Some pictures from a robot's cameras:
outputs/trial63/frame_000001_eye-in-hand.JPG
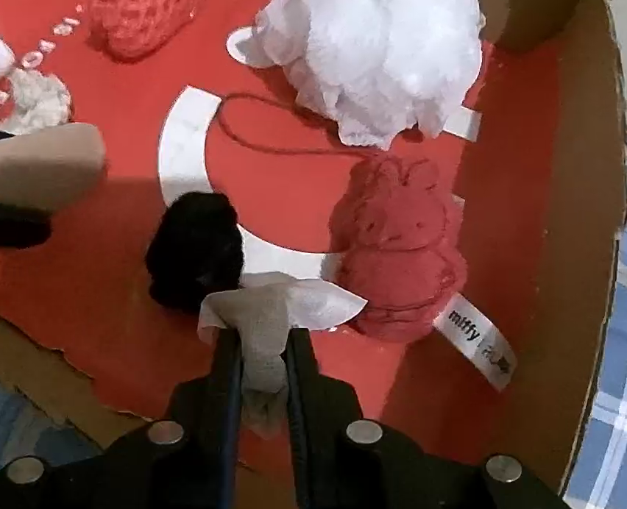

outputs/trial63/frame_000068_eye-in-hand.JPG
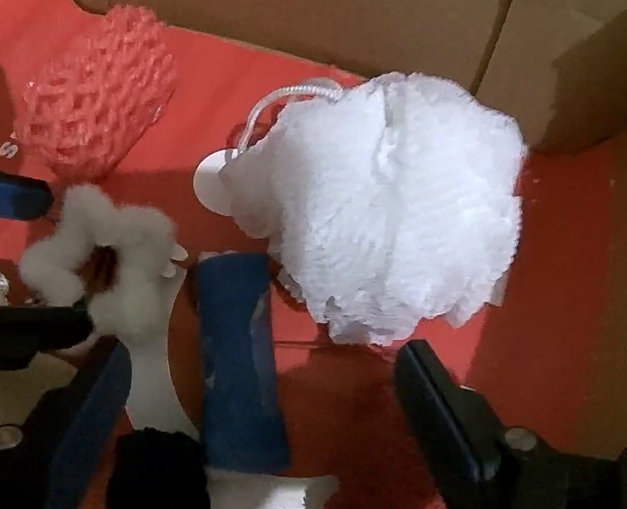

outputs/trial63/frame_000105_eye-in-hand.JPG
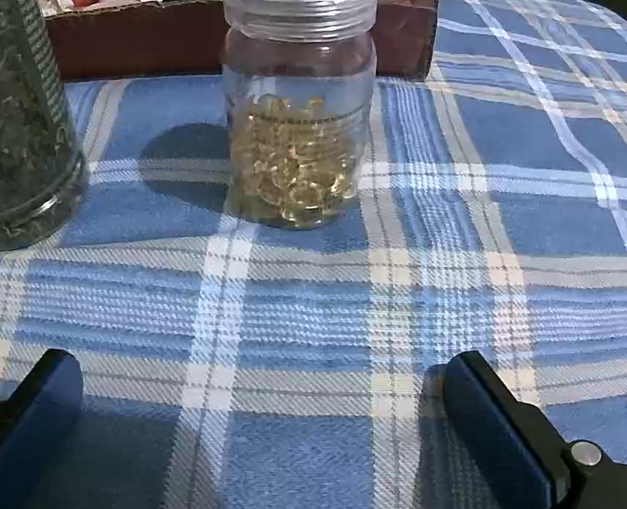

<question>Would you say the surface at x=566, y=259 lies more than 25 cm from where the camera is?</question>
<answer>no</answer>
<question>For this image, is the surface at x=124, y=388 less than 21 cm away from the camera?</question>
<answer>yes</answer>
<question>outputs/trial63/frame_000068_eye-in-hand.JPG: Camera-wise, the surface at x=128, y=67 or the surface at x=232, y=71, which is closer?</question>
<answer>I'd say the surface at x=128, y=67.</answer>
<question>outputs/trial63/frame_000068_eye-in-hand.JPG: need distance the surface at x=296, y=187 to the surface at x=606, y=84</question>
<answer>Around 13.6 cm, point to point.</answer>
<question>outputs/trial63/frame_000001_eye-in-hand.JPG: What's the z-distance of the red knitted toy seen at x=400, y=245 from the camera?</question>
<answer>The depth is 14.5 cm.</answer>
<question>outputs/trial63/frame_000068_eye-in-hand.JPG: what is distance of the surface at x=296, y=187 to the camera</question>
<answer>Close to 12.0 cm.</answer>
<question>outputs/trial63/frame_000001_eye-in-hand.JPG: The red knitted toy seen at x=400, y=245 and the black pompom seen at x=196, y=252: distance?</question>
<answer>Best guess: 6.5 cm.</answer>
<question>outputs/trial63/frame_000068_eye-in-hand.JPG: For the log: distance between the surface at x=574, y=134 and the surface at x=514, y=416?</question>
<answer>approx 12.4 cm</answer>
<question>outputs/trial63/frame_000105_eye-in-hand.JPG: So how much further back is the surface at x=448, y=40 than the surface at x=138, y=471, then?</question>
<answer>It's 15.3 cm farther away.</answer>
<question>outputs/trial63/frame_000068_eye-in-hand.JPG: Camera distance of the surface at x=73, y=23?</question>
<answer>22.0 cm, roughly.</answer>
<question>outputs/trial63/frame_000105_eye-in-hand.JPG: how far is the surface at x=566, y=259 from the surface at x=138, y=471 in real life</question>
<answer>~14.4 cm</answer>
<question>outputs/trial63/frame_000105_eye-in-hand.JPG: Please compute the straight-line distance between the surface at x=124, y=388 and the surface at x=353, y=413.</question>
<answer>Best guess: 5.8 cm.</answer>
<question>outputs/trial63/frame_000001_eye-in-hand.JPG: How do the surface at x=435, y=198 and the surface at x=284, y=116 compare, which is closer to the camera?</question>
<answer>the surface at x=435, y=198</answer>
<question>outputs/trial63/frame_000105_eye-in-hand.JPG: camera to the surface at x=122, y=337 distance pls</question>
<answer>The surface at x=122, y=337 sits about 11.4 cm away.</answer>
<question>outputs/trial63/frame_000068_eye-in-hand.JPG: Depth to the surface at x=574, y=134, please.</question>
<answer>Around 17.7 cm.</answer>
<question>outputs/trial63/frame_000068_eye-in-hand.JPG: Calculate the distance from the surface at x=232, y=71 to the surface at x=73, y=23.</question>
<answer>Looks like 11.6 cm.</answer>
